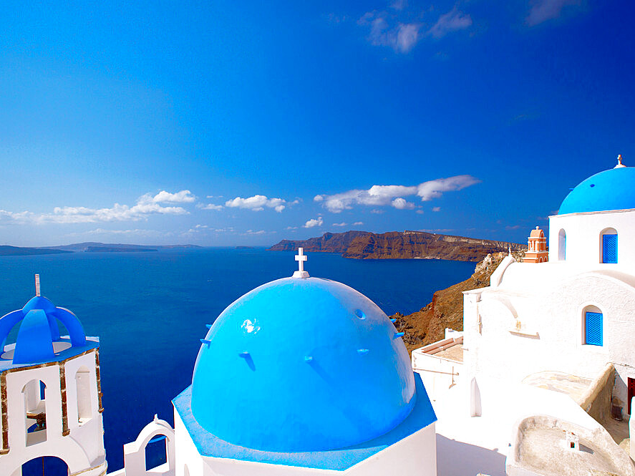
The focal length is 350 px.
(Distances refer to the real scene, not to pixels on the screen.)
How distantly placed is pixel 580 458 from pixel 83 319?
54.4 m

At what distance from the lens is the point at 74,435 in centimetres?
728

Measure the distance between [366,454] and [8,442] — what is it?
7.18 metres

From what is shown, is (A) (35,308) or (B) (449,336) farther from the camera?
(B) (449,336)

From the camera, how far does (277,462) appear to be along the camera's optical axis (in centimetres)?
396

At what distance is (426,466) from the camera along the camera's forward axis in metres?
4.78

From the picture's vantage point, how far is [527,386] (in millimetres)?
7783

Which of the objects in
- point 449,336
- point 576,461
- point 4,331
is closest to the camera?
point 576,461

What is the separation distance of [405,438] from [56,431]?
704cm

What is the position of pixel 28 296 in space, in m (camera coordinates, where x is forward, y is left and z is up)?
(58.48, 47.85, -9.82)

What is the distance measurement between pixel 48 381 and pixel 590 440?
945cm

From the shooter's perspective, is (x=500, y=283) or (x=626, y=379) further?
(x=500, y=283)

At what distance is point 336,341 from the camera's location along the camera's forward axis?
4.51m

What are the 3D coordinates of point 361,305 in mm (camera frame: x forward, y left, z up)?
(5274, -686, -1036)

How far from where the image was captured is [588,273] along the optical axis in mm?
9913

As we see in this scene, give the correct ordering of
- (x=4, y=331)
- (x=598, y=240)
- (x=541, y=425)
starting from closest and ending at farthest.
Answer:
1. (x=541, y=425)
2. (x=4, y=331)
3. (x=598, y=240)

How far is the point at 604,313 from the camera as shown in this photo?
31.7ft

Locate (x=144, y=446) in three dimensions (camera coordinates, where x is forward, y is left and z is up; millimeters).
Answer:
(7042, 3485, -4209)

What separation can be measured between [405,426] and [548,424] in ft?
8.43

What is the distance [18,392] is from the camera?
6.66 m

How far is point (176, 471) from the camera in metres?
5.36

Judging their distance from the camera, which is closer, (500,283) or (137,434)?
(500,283)

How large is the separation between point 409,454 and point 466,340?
10.2 m
